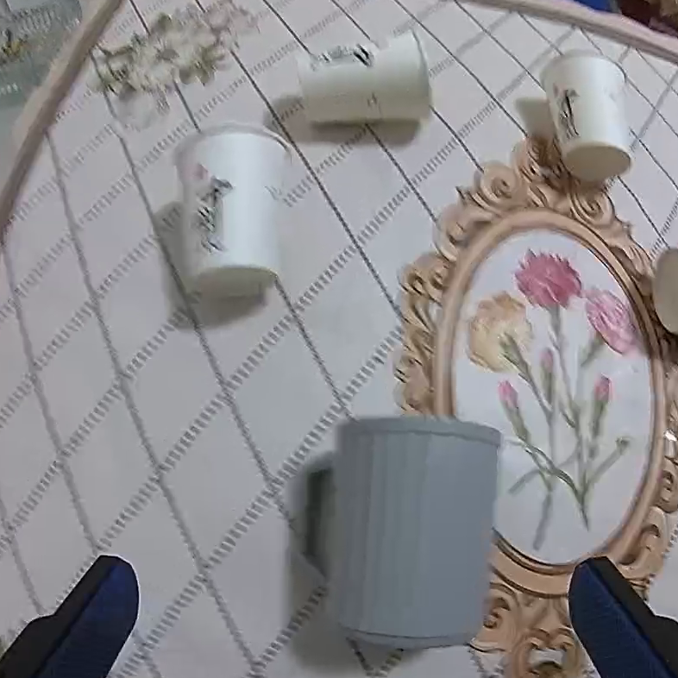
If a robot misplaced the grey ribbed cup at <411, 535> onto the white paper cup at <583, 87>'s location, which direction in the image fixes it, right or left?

left

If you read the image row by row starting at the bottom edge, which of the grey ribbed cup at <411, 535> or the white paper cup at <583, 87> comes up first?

the grey ribbed cup

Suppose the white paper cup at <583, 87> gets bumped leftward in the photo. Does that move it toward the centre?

yes

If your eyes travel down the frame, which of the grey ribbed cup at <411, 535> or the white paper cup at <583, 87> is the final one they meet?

the grey ribbed cup

